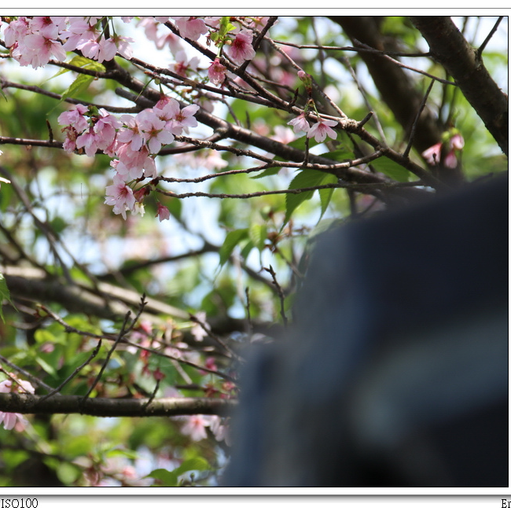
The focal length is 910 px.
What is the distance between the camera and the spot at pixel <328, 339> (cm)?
Close to 63.3 centimeters.
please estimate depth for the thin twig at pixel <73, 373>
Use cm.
The depth is 96.5 centimeters.
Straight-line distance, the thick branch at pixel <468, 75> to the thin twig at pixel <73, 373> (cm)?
It comes to 51.3 centimeters.
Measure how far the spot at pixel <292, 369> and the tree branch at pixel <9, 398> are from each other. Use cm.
It's about 41.6 centimeters.
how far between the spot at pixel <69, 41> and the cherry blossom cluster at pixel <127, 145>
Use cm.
roughly 11.8 centimeters
